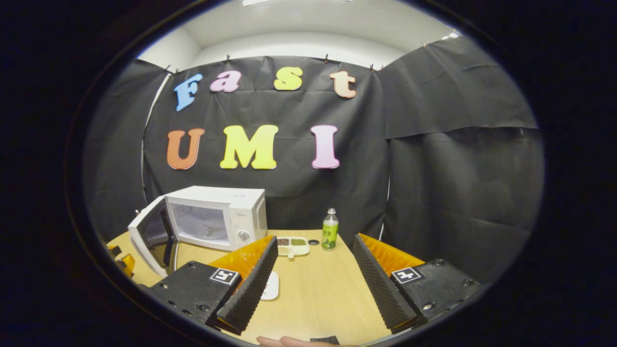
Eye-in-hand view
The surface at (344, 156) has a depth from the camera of 92 cm.
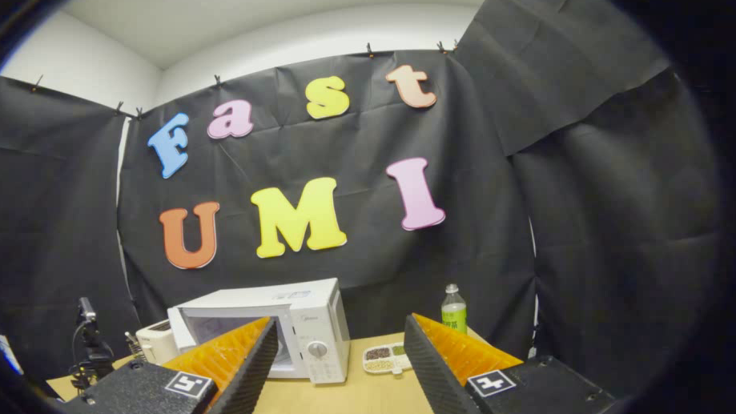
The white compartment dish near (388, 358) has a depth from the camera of 56 cm.
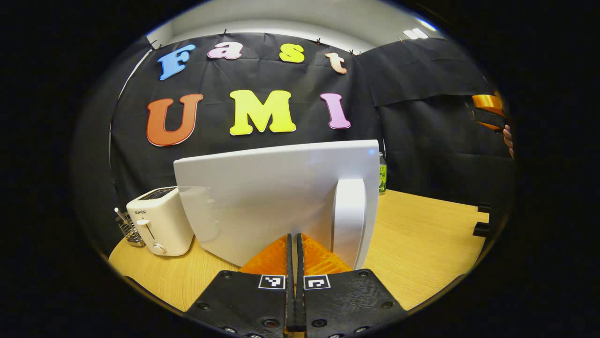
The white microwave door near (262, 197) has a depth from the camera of 15 cm.
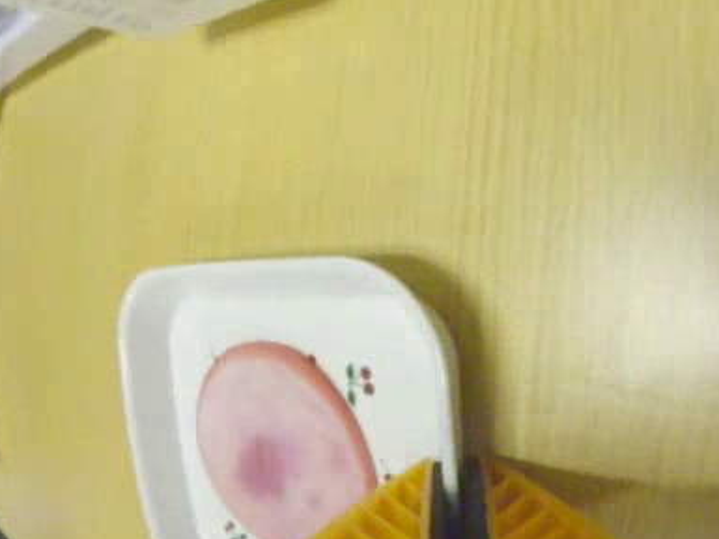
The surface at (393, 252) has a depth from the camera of 16 cm.
